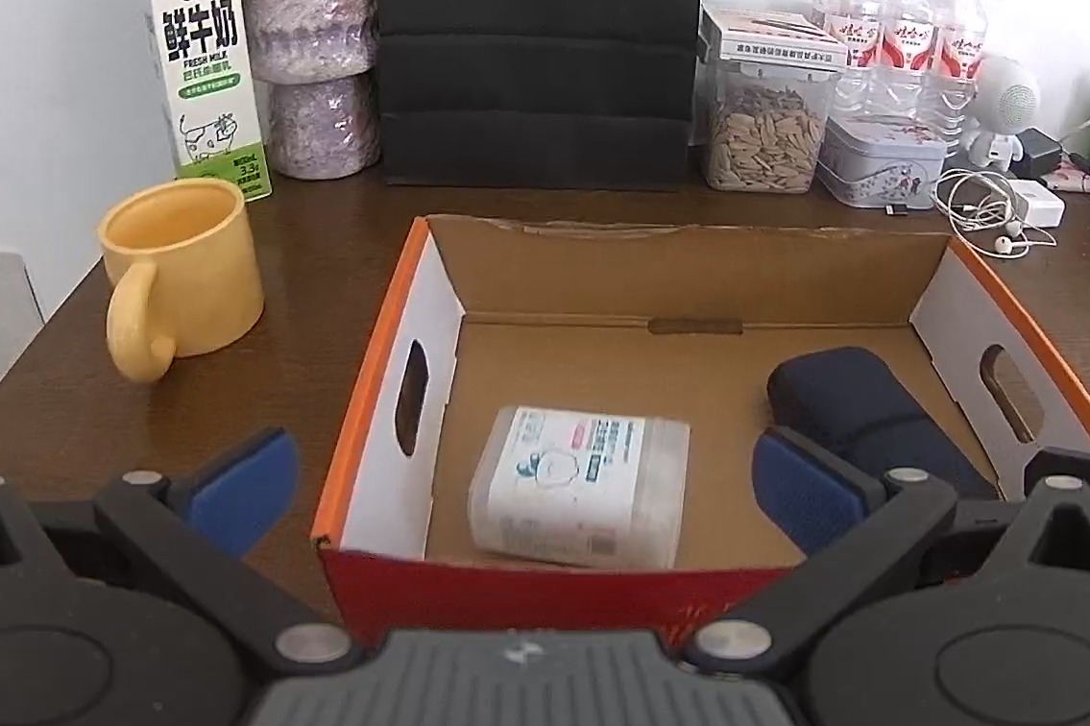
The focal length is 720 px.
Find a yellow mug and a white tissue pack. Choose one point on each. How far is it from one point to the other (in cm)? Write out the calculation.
Yellow mug: at (185, 270), depth ≈ 36.8 cm
White tissue pack: at (581, 486), depth ≈ 26.5 cm
Gap in the image plane ≈ 22.5 cm
Depth gap = 36.8 - 26.5 = 10.3 cm
Distance = √(gap in the image plane² + depth gap²) = √(22.5² + 10.3²) = 24.7 cm
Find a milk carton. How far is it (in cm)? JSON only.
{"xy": [205, 63], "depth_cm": 50.1}
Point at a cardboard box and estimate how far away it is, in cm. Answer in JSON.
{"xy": [685, 279], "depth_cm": 41.0}
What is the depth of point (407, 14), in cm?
53.9
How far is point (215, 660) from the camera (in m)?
0.053
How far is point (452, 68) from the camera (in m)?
0.559
